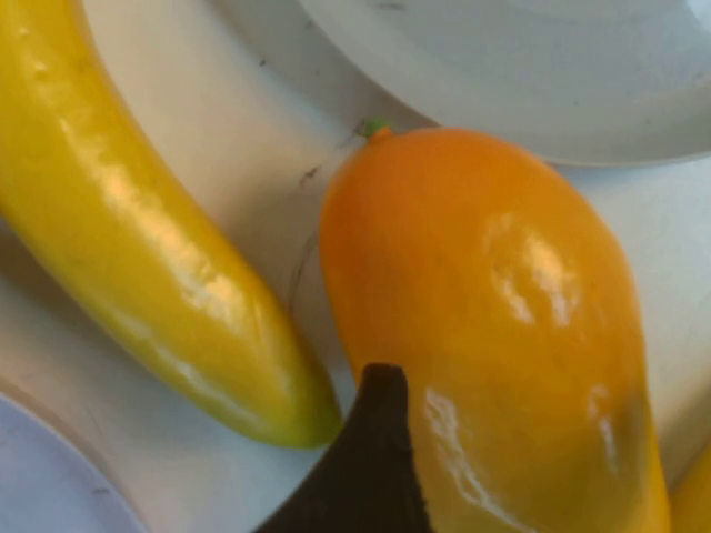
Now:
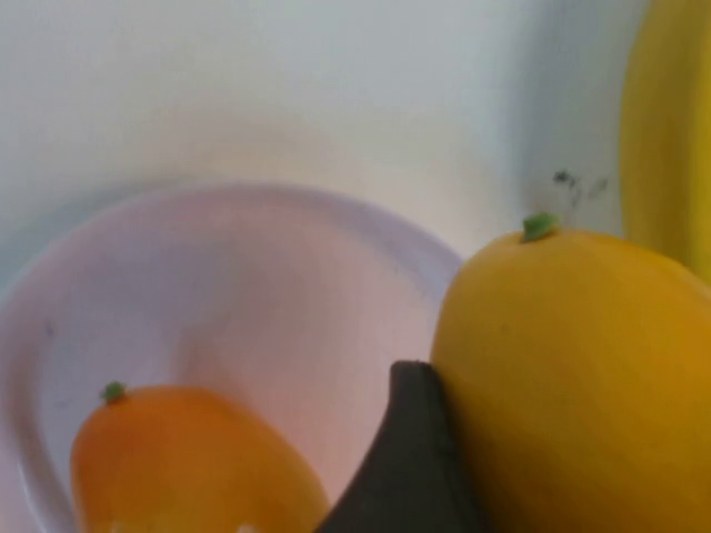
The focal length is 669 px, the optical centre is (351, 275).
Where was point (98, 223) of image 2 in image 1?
out of view
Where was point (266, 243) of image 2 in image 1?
out of view
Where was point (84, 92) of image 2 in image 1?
out of view
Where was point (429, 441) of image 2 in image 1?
on the gripper
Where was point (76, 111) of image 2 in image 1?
out of view
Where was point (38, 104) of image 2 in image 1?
out of view
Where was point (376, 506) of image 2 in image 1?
on the gripper
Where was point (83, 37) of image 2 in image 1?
out of view
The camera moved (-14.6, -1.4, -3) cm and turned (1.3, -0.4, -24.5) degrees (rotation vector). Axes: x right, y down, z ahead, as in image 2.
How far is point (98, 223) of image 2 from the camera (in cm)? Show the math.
Match in image 1: out of view, so can't triangulate
Depth by eye ≈ 20.9 cm
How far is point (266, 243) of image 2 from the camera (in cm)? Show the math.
Match in image 1: out of view, so can't triangulate
Depth by eye ≈ 21.5 cm
